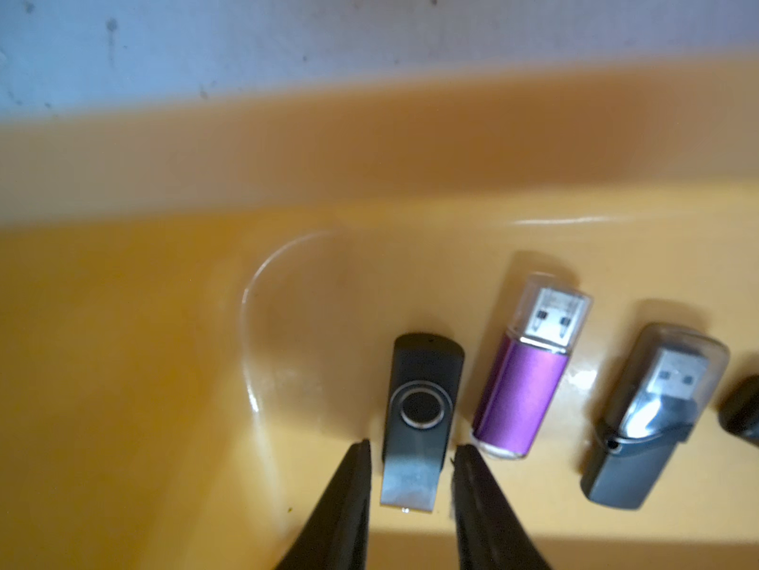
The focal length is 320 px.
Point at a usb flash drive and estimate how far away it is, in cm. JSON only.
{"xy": [678, 361], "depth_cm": 8.0}
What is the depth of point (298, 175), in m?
0.08
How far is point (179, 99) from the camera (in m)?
0.08
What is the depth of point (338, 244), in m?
0.08
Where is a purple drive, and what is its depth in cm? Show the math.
Pixel: (542, 331)
Edges: (490, 454), (563, 283)
Size in the image = √((563 − 490)² + (454 − 283)²) = 186 px
Real size ≈ 4.9 cm
Distance from the camera = focal length × real size ÷ size in the image = 320 × 4.9 ÷ 186 = 8.4 cm
